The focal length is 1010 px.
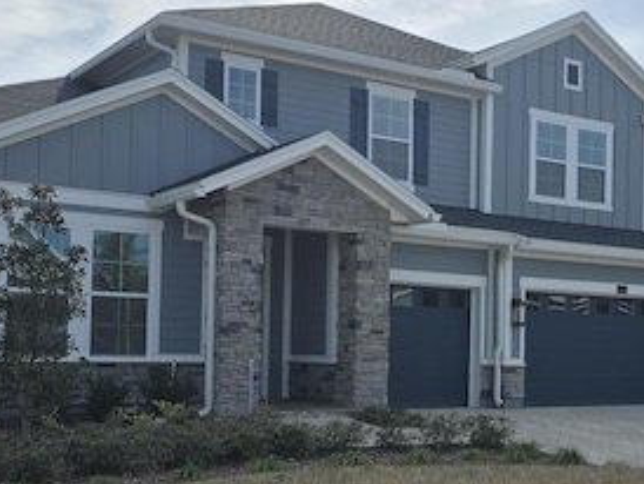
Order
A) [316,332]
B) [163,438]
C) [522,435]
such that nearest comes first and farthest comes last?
[163,438]
[522,435]
[316,332]

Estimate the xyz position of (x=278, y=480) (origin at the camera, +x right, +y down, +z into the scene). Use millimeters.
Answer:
(-397, 2185, 9180)

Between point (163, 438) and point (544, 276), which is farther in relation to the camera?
point (544, 276)

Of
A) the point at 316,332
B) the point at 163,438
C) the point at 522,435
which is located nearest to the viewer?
the point at 163,438

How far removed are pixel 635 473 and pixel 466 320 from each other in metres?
7.48

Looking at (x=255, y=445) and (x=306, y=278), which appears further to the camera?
(x=306, y=278)

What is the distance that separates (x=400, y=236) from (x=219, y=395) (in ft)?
14.1

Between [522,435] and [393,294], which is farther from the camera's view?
[393,294]

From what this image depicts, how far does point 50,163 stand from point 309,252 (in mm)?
4873

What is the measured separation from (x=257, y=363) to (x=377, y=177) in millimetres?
3329

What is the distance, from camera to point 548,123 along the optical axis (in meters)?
20.3

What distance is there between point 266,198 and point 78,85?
5915 mm

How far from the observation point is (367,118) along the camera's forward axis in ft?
60.2

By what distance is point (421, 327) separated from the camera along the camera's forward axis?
1707 centimetres

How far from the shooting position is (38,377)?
10.9 meters

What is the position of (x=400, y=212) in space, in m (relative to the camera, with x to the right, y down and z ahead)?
(1.23, -0.45, 15.75)

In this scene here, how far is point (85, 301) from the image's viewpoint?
1380 cm

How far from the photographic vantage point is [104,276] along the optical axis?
14.2m

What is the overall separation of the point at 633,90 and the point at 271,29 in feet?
26.5

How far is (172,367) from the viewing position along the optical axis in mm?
14515

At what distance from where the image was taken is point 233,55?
17065 mm

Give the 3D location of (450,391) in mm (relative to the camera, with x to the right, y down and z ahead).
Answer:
(2232, 2601, 17354)

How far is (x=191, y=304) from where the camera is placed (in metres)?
14.8
